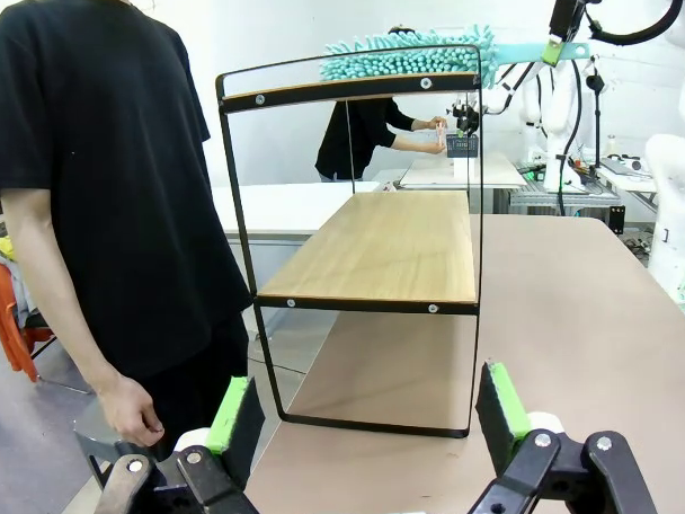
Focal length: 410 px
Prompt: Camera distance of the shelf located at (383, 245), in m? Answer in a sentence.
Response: The camera sees the shelf located at (383, 245) at a depth of 0.454 m.

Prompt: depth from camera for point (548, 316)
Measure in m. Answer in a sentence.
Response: The depth of point (548, 316) is 0.564 m.

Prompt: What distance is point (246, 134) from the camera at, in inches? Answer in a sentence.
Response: Point (246, 134) is at a depth of 82.4 in.

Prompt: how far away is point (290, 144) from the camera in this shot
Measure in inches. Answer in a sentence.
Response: Point (290, 144) is at a depth of 103.2 in.

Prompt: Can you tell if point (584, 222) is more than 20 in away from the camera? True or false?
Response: true

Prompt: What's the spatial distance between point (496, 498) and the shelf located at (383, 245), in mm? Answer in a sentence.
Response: The estimated distance from the shelf located at (383, 245) to point (496, 498) is 388 mm.

